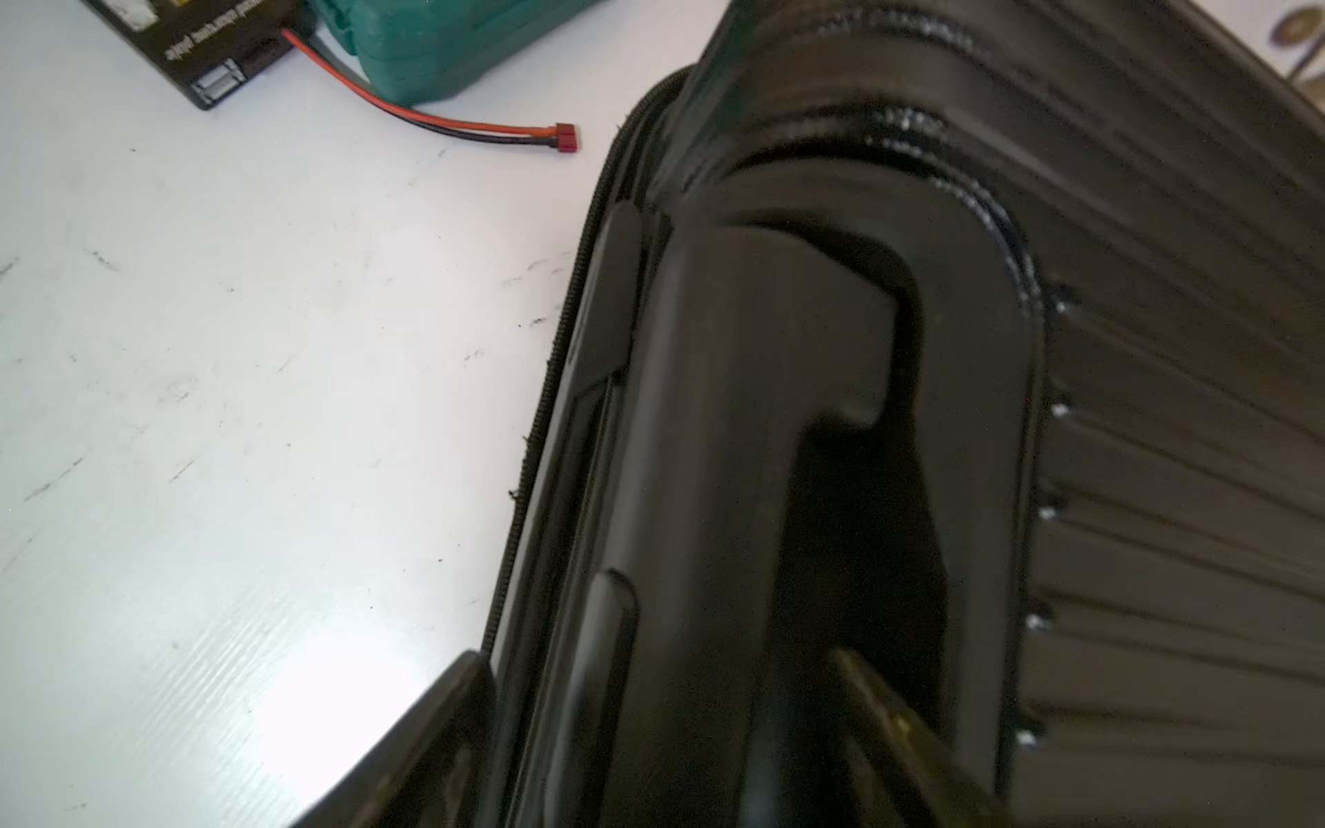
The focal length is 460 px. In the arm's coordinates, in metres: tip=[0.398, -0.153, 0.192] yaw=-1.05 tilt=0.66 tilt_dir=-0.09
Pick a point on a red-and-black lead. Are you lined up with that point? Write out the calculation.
Red-and-black lead: pixel (459, 125)
Spot straight below the gripper: (531, 528)
Error right in the picture ~ -0.040 m
Error up in the picture ~ 0.202 m
Picture right, in the arm's axes = (cos(yaw), sin(yaw)) = (cos(-1.05), sin(-1.05)) = (0.498, -0.867)
Picture up, in the arm's axes = (-sin(yaw), cos(yaw)) = (0.867, 0.498)
Move = error right * picture right + error up * picture up = -0.040 * (0.498, -0.867) + 0.202 * (0.867, 0.498) = (0.155, 0.135) m
New position = tip + move = (0.398, -0.153) + (0.155, 0.135) = (0.553, -0.018) m
Length of the move = sqrt(0.155**2 + 0.135**2) = 0.206 m
Lined up (within 0.02 m)? 0.206 >= 0.02, so no
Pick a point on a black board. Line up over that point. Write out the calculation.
Black board: pixel (201, 50)
Spot straight below the gripper: (531, 528)
Error right in the picture ~ -0.143 m
Error up in the picture ~ 0.204 m
Picture right, in the arm's axes = (cos(yaw), sin(yaw)) = (cos(-1.05), sin(-1.05)) = (0.498, -0.867)
Picture up, in the arm's axes = (-sin(yaw), cos(yaw)) = (0.867, 0.498)
Move = error right * picture right + error up * picture up = -0.143 * (0.498, -0.867) + 0.204 * (0.867, 0.498) = (0.106, 0.226) m
New position = tip + move = (0.398, -0.153) + (0.106, 0.226) = (0.504, 0.073) m
Length of the move = sqrt(0.106**2 + 0.226**2) = 0.250 m
Lined up already (within 0.02 m)? 0.250 >= 0.02, so no
